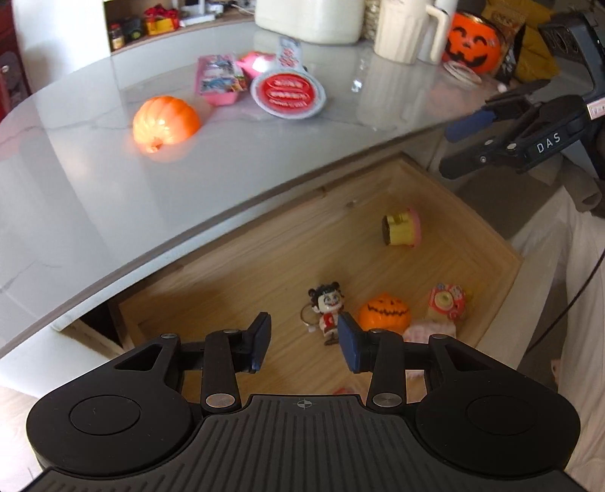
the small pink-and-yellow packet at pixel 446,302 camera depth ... 29 cm
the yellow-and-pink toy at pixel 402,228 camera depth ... 34 cm
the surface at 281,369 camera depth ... 26 cm
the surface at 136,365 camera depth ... 7 cm
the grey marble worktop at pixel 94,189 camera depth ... 16 cm
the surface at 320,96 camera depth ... 21 cm
